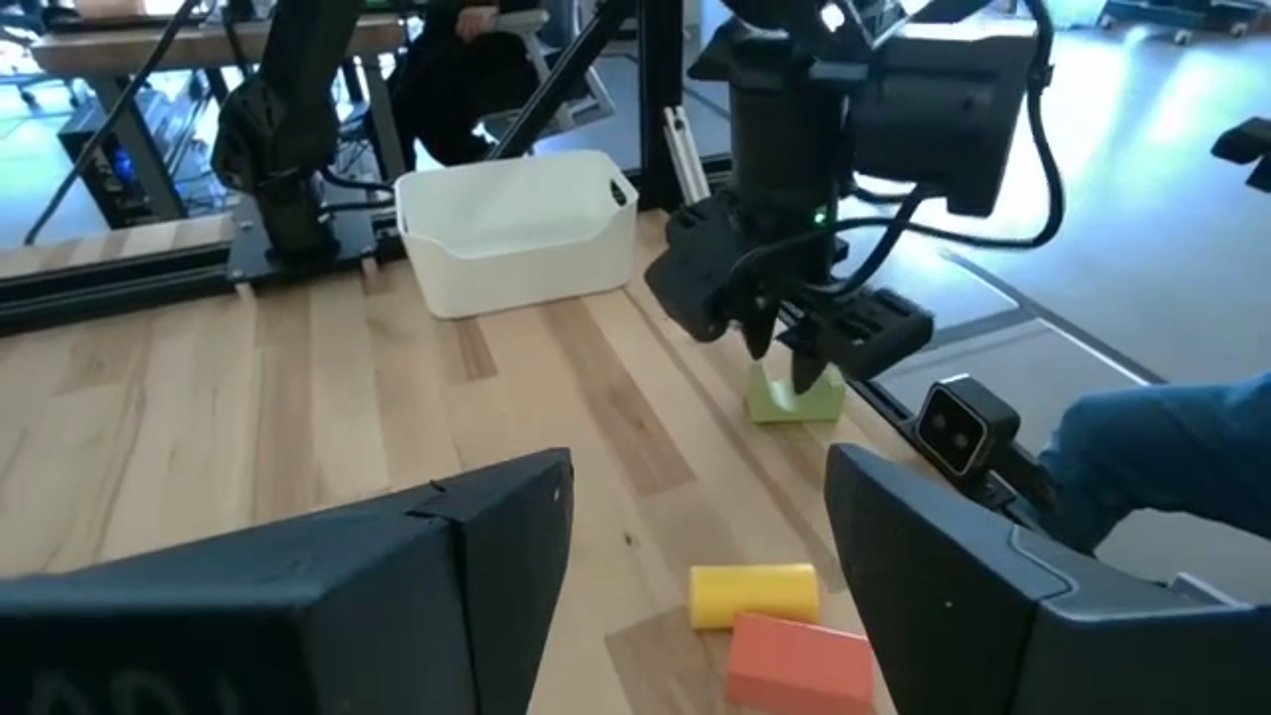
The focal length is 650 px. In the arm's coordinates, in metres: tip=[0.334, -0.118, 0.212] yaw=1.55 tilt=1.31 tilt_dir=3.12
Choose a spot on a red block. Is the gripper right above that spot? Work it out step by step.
Red block: pixel (799, 656)
Spot straight below the gripper: below the image
Gap right in the image ≈ 0.056 m
Gap up in the image ≈ 0.077 m
Image right, in the arm's axes = (cos(yaw), sin(yaw)) = (cos(1.55), sin(1.55)) = (0.021, 1.000)
Image up, in the arm's axes = (-sin(yaw), cos(yaw)) = (-1.000, 0.021)
Move = gap right * image right + gap up * image up = 0.056 * (0.021, 1.000) + 0.077 * (-1.000, 0.021) = (-0.076, 0.058) m
Target = tip + move = (0.334, -0.118) + (-0.076, 0.058) = (0.258, -0.060) m
Distance to move = sqrt((-0.076)^2 + 0.058^2) = 0.096 m
Lined up (within 0.02 m)? 0.096 >= 0.02, so no
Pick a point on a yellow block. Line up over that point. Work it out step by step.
Yellow block: pixel (755, 588)
Spot straight below the gripper: below the image
Gap right in the image ≈ 0.043 m
Gap up in the image ≈ 0.114 m
Image right, in the arm's axes = (cos(yaw), sin(yaw)) = (cos(1.55), sin(1.55)) = (0.021, 1.000)
Image up, in the arm's axes = (-sin(yaw), cos(yaw)) = (-1.000, 0.021)
Move = gap right * image right + gap up * image up = 0.043 * (0.021, 1.000) + 0.114 * (-1.000, 0.021) = (-0.113, 0.045) m
Target = tip + move = (0.334, -0.118) + (-0.113, 0.045) = (0.221, -0.073) m
Distance to move = sqrt((-0.113)^2 + 0.045^2) = 0.122 m
Lined up before moving (within 0.02 m)? 0.122 >= 0.02, so no
